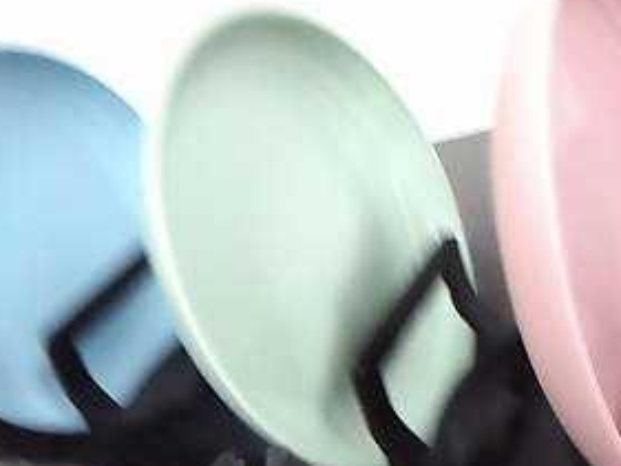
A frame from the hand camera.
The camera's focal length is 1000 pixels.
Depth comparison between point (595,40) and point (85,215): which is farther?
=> Point (85,215).
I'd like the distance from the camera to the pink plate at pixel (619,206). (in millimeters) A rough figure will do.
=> About 383 millimetres.
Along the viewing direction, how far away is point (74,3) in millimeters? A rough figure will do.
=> About 722 millimetres.
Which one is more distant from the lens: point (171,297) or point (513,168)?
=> Point (171,297).
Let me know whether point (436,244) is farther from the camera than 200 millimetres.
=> Yes.
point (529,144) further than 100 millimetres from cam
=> Yes.
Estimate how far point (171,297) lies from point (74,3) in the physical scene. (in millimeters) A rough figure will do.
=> About 443 millimetres.
